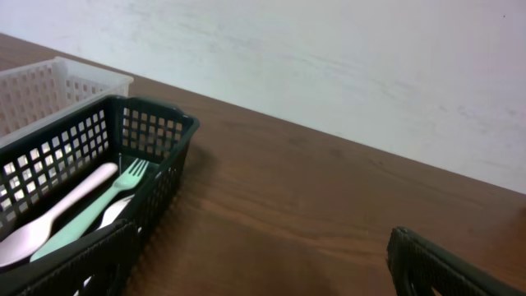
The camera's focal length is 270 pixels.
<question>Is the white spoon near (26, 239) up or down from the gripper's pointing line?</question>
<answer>Down.</answer>
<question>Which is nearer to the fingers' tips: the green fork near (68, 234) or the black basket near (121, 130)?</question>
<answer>The green fork.</answer>
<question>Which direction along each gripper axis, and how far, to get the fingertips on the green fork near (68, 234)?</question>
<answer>Left by 17.8 cm, down by 10.4 cm, forward by 11.5 cm.</answer>
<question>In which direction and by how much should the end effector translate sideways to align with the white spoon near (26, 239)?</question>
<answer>Left by 20.5 cm.</answer>
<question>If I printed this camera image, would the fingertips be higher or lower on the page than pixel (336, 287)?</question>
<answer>Higher.</answer>
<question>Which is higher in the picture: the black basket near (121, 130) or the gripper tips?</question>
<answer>The black basket near (121, 130).</answer>
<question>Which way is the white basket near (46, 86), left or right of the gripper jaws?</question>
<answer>Left.</answer>
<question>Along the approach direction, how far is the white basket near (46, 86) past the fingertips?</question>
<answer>About 29.5 cm.</answer>
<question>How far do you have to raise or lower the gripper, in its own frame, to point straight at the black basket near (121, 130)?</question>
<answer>Down by 5.6 cm.</answer>
